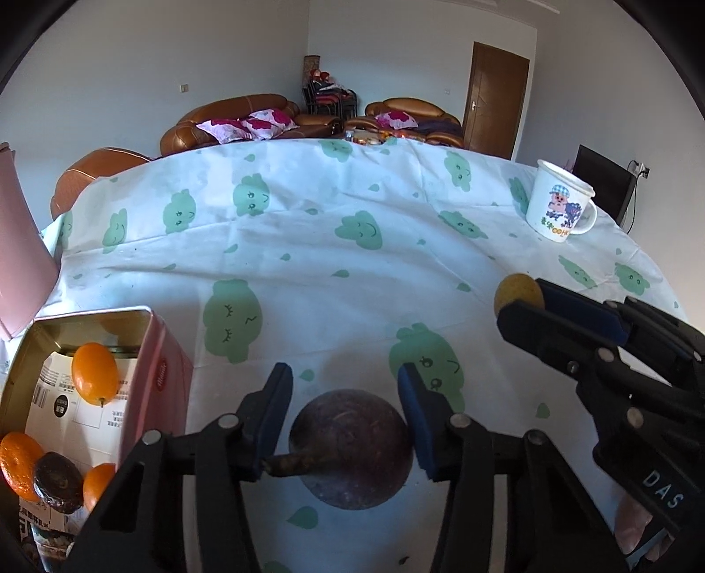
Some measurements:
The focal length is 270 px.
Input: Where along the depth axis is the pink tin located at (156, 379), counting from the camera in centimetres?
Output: 9.9
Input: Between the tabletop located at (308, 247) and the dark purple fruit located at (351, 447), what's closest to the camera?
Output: dark purple fruit
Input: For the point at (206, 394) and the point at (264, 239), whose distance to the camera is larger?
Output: point at (264, 239)
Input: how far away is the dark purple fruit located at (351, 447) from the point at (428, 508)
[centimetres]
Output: 6.6
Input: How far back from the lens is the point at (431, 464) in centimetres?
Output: 6.3
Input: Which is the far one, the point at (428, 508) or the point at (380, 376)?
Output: point at (380, 376)
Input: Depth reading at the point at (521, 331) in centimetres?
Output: 8.9
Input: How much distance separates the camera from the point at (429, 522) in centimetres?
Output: 8.9
